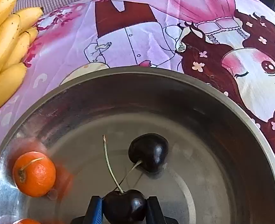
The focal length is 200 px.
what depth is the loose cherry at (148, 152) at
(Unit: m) It's about 0.131 m away.
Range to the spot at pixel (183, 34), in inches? 8.6 in or so.
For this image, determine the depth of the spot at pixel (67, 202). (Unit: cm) 14.1 cm.
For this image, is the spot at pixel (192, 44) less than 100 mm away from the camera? no
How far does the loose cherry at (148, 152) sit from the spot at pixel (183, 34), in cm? Around 15.7 cm, point to point.
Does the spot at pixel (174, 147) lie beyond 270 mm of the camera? no
